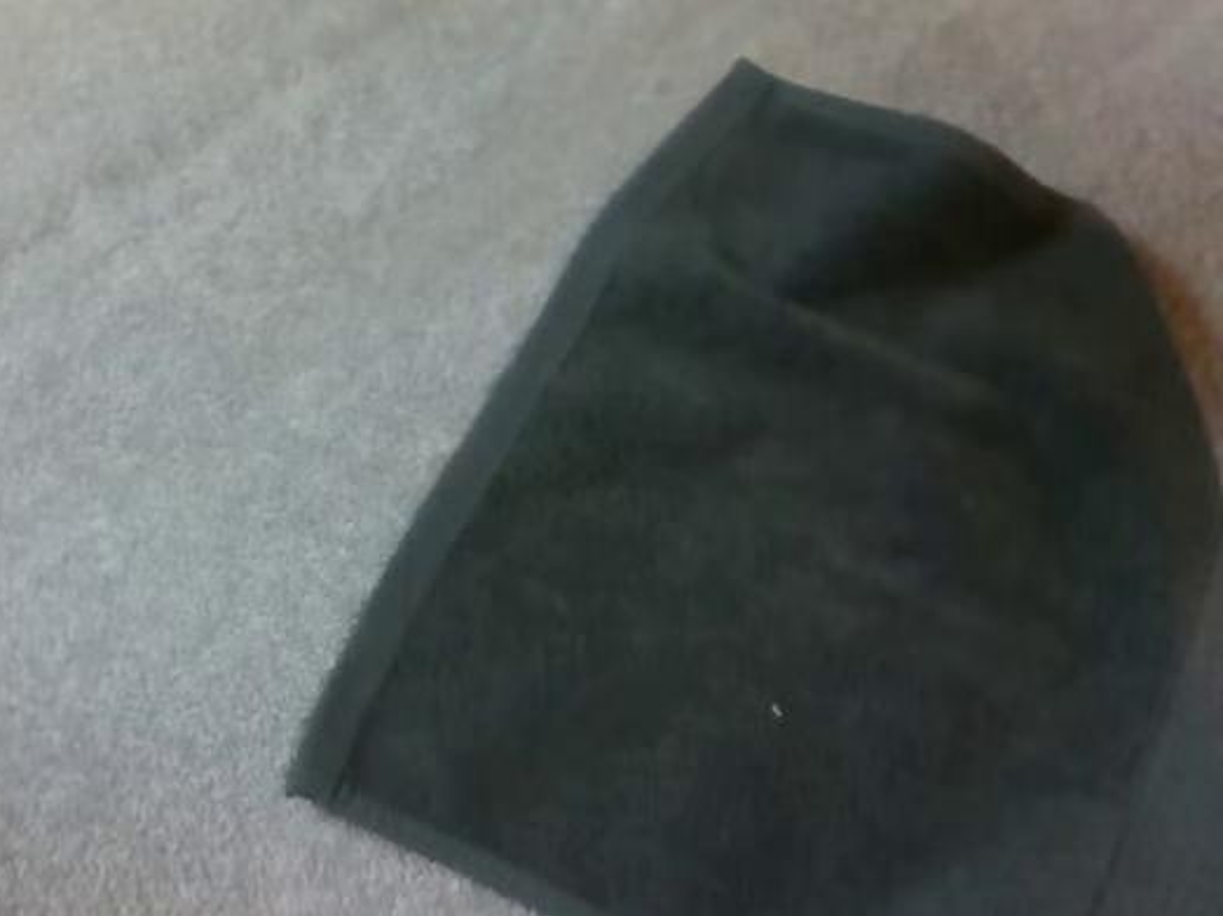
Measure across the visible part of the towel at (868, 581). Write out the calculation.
True size ≈ 18.8 cm
Edge pixels: (493, 394), (1161, 728)
Apparent size = √((1161 - 493)² + (728 - 394)²) = 747 px
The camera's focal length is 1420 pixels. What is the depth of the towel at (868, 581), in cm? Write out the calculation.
Depth = focal length · true size / apparent size = 1420 · 18.8 / 747 = 35.7 cm
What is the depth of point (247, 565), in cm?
34.9
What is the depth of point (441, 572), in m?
0.356
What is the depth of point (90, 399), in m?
0.353
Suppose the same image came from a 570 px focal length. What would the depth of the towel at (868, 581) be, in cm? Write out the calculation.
Depth = focal length · true size / apparent size = 570 · 18.8 / 747 = 14.3 cm
